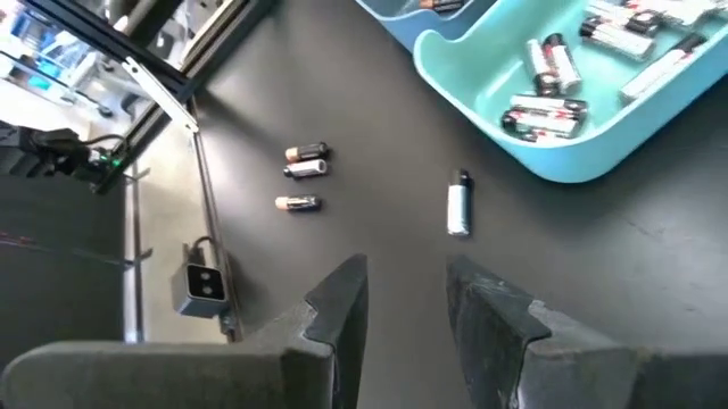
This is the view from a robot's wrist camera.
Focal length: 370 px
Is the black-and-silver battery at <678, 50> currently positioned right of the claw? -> yes
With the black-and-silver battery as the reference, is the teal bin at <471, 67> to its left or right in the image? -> left
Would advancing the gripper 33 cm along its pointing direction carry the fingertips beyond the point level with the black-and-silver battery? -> yes
